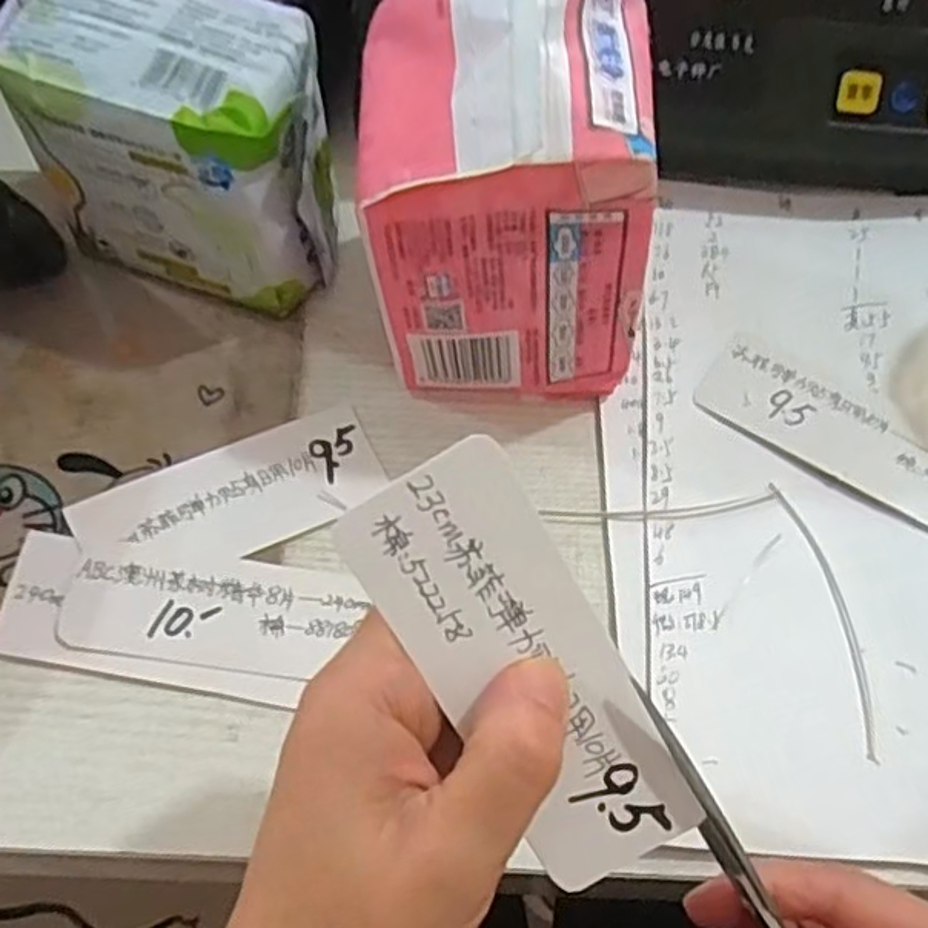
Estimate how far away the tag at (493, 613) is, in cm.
20.7
